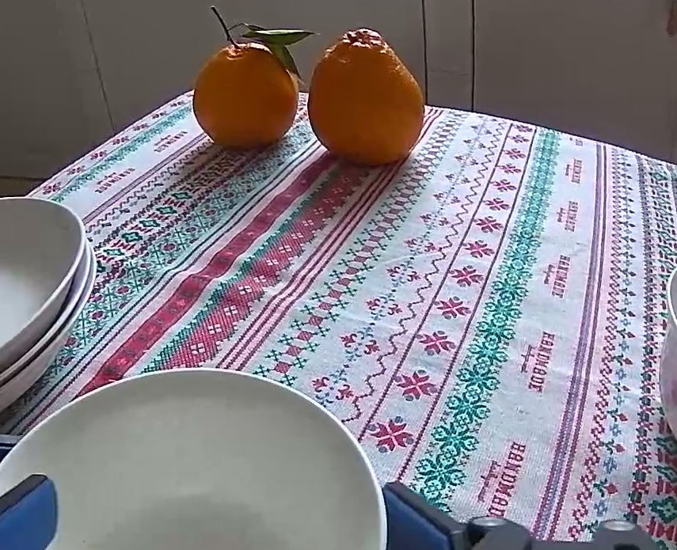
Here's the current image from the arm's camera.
In this photo, of the surface at (366, 442) and the surface at (252, 269), the one closer to the camera is the surface at (366, 442).
Between the surface at (637, 118) and the surface at (214, 58), the one lying at greater depth is the surface at (637, 118).
The depth offset of the surface at (670, 219) relative to the surface at (616, 295) is 2.7 inches.
Going straight from the surface at (366, 442) to the surface at (214, 58) covers 12.3 inches.
The surface at (146, 14) is at a depth of 43.9 inches.
